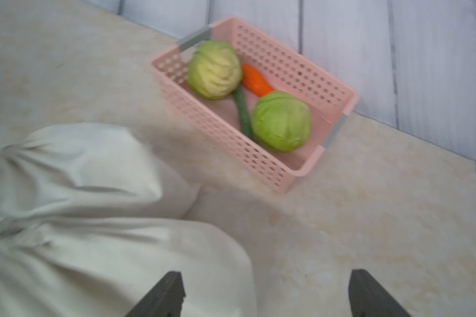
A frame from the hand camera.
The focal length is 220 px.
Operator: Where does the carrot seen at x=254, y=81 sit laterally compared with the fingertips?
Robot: 2.5 centimeters left.
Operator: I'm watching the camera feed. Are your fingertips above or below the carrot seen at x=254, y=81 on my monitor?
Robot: Below.
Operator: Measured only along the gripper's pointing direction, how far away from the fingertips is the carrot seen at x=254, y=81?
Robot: Roughly 36.8 centimeters.
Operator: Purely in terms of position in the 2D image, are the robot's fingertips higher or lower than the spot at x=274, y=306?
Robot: Higher.
